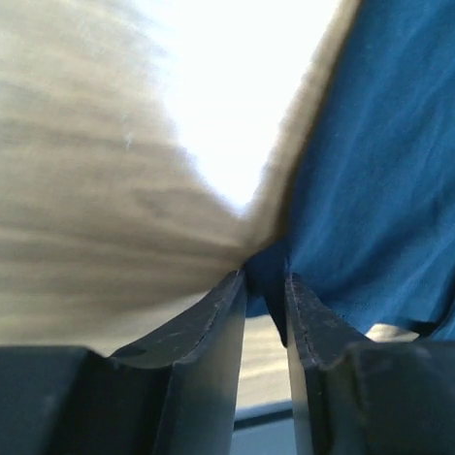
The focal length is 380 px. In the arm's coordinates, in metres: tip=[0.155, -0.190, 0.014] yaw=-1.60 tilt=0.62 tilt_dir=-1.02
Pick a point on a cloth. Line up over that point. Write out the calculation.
Cloth: pixel (441, 181)
Going straight down, the gripper lands at: (264, 279)
Error right in the picture: about 0.095 m
Error up in the picture: about 0.021 m
Picture right, in the arm's axes = (cos(yaw), sin(yaw)) = (cos(-1.60), sin(-1.60)) = (-0.029, -1.000)
Picture up, in the arm's axes = (-sin(yaw), cos(yaw)) = (1.000, -0.029)
Move = error right * picture right + error up * picture up = 0.095 * (-0.029, -1.000) + 0.021 * (1.000, -0.029) = (0.018, -0.096) m
New position = tip + move = (0.155, -0.190) + (0.018, -0.096) = (0.173, -0.286) m
Length of the move = sqrt(0.018^2 + (-0.096)^2) = 0.098 m
Lined up to begin with (within 0.02 m)? 0.098 >= 0.02, so no
